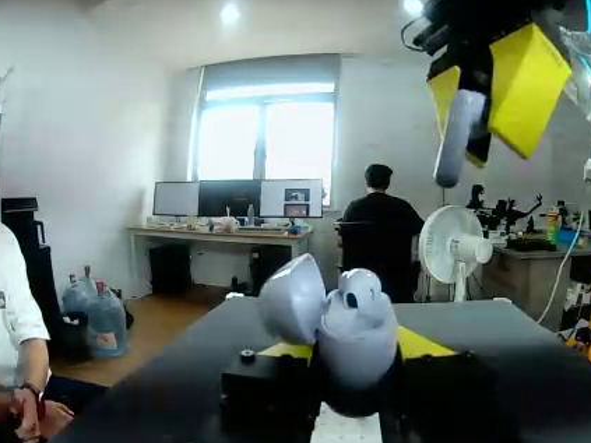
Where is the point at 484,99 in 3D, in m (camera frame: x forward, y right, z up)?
(0.066, 0.052, 0.036)

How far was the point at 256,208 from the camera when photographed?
2.68 meters

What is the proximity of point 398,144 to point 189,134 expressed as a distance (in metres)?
2.28

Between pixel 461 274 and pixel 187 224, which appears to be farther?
pixel 187 224

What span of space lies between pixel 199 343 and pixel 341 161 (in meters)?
2.52

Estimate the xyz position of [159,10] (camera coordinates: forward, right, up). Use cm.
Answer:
(184.5, -127.6, 174.4)

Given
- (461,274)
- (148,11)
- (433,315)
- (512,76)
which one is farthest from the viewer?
(148,11)

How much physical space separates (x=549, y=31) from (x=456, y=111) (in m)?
0.05

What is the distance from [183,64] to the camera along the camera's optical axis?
2.87 meters

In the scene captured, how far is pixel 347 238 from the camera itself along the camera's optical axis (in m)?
1.84

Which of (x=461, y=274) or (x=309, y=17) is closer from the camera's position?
(x=461, y=274)

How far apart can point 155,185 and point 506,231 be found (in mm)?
3132

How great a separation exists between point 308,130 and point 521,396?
115.64 inches

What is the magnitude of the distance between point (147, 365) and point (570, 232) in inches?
86.83

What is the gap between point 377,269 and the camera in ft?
5.89

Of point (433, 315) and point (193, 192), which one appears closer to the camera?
point (433, 315)

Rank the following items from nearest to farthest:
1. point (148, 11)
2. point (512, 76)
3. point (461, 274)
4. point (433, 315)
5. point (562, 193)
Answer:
point (512, 76) → point (433, 315) → point (461, 274) → point (148, 11) → point (562, 193)

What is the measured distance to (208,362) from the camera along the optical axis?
39.2 cm

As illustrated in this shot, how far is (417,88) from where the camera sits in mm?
2529

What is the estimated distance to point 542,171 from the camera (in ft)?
7.27

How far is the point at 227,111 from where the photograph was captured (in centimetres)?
313.1

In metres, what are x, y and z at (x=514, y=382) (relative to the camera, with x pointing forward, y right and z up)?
(0.261, 0.272, -0.218)

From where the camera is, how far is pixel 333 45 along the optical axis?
2.50 m
